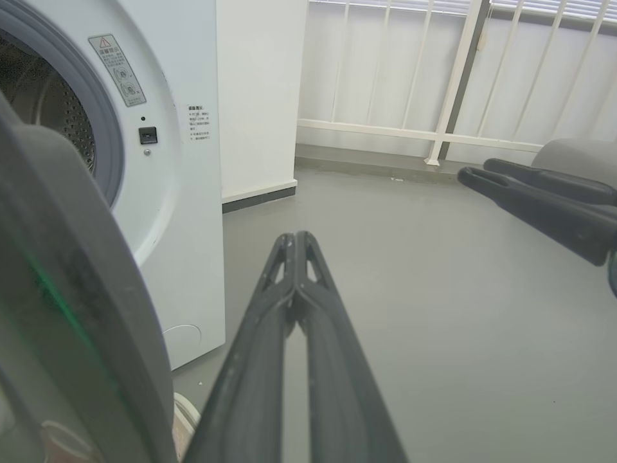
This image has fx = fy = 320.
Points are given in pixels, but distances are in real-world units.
Going straight from pixel column 219, row 275 to pixel column 373, row 81 covers one hundred fifty-eight centimetres.
The railing near column 454, row 84 sits one hundred sixty-eight centimetres from the camera.
Of pixel column 219, row 275 and pixel column 287, row 211, the one in front from the camera's view is pixel column 219, row 275.
Pixel column 508, row 393 lies at roughly sixty-eight centimetres from the camera.
The direct distance between pixel column 287, row 211 and the railing near column 454, row 84 works out to one hundred eighteen centimetres.
The z-distance from the camera to pixel column 425, row 126 is one hundred eighty-five centimetres.
Measured point to point, pixel column 26, row 34 and pixel column 508, row 393 are ninety-seven centimetres apart.
From the lens, pixel column 575, row 371 is about seventy-four centimetres away.
